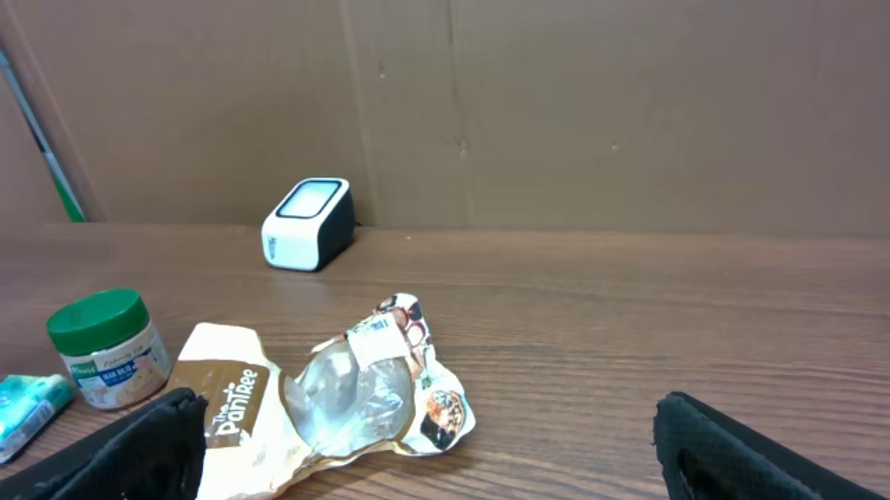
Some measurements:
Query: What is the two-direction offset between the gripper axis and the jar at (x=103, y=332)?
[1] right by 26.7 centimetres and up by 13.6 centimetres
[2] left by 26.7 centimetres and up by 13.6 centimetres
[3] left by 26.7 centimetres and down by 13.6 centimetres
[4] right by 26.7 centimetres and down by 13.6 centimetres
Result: [3] left by 26.7 centimetres and down by 13.6 centimetres
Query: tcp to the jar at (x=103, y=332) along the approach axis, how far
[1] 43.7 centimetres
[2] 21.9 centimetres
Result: [2] 21.9 centimetres
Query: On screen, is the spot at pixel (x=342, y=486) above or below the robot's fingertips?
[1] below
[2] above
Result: [1] below
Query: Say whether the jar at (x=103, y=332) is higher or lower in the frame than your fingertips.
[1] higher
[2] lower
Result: [1] higher
